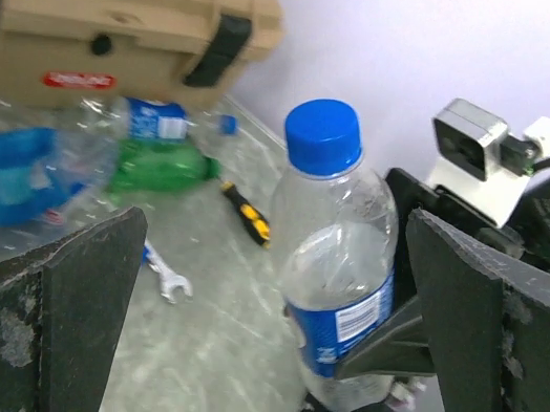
**Question:** Under the rule 'ignore the green bottle at <159, 166> unless it is the farther of it and the blue cap at <322, 138> from the lens', is the green bottle at <159, 166> ignored? Answer in JSON.
**Answer:** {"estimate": "no"}

**Question:** Which direction, left or right as seen in the image, should the green bottle at <159, 166> be nudged to get it farther from the blue cap at <322, 138>? Answer in JSON.
**Answer:** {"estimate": "left"}

**Question:** If the blue cap at <322, 138> were mistakenly moved to exactly where the green bottle at <159, 166> is, would it shift to the left or right? Answer in JSON.
**Answer:** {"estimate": "left"}

**Question:** Would a stick that only spans the distance from the camera to the green bottle at <159, 166> be long enough to touch the blue cap at <322, 138> from the camera? Answer in JSON.
**Answer:** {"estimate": "yes"}

